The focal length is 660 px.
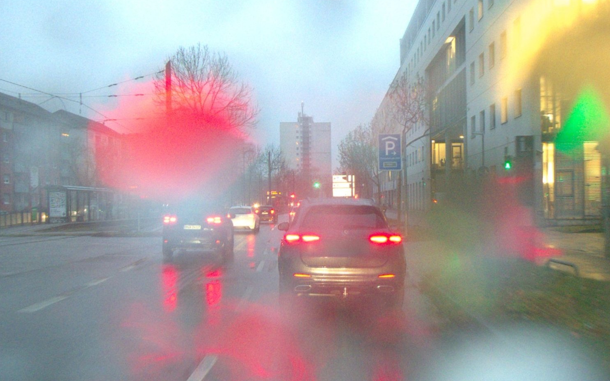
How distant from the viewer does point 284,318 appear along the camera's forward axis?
8.65 metres

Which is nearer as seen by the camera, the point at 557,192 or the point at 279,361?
the point at 279,361

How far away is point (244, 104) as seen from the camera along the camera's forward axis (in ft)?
148

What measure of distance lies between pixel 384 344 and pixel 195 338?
2446 mm

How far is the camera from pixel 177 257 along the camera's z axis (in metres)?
18.8

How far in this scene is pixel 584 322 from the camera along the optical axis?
6.99m

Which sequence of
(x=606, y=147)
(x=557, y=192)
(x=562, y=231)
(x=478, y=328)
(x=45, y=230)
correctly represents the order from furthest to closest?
(x=45, y=230) → (x=557, y=192) → (x=562, y=231) → (x=606, y=147) → (x=478, y=328)

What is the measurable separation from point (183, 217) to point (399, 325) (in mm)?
11257

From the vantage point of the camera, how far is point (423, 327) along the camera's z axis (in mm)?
8509

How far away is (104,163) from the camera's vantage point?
5942 cm

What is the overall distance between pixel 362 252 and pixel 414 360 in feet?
4.94

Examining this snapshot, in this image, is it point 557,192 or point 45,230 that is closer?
point 557,192

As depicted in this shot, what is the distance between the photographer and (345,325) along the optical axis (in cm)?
860

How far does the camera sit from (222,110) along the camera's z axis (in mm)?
45741

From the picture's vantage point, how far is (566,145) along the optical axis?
1233 inches

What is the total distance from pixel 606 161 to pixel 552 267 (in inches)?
231

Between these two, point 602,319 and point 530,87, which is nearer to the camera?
point 602,319

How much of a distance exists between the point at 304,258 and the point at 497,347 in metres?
2.77

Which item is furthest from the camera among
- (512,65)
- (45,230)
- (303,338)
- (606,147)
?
(45,230)

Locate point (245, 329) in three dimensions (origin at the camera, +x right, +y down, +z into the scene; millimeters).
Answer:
(-770, 1711, 8587)

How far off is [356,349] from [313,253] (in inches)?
52.2

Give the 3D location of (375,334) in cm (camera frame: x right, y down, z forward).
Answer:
(92, 180, 861)

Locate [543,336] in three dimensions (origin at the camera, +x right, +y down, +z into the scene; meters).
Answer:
(2.46, 1.43, 6.67)
